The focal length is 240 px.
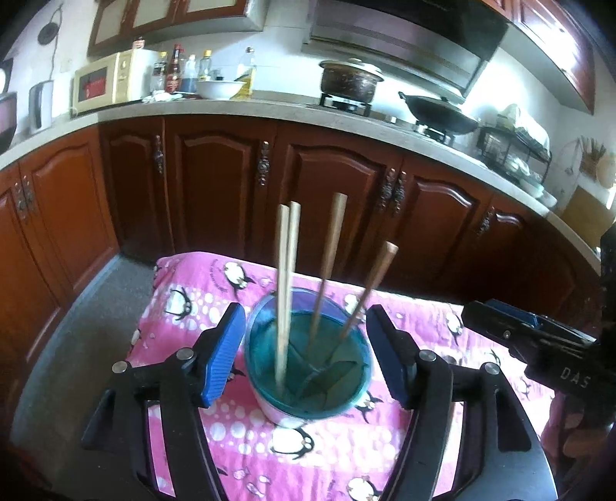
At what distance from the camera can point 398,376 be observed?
0.075 metres

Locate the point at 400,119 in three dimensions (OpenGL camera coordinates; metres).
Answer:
(0.488, 0.673, -1.002)

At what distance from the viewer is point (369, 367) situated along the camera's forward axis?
0.197 meters

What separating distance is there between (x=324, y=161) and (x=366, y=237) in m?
0.306

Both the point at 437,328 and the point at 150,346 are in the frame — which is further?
the point at 437,328

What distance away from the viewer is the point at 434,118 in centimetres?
71.9

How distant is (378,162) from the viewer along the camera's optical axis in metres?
0.656

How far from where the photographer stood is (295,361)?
0.751 feet

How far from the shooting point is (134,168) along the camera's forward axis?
70.8cm

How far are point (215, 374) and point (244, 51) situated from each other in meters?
1.353

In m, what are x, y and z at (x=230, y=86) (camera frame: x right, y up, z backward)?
(-0.240, 0.538, -0.606)

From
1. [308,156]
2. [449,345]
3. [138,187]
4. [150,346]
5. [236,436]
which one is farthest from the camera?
[138,187]

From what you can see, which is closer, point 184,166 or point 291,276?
point 291,276

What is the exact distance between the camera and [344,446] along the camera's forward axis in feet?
0.695

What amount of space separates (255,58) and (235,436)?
1382 millimetres

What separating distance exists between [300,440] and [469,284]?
40.21 inches

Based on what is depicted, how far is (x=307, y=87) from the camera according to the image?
970 millimetres

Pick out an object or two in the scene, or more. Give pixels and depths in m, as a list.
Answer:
- pink penguin cloth [200, 293]: 0.331 m
- cup [308, 370]: 0.219 m
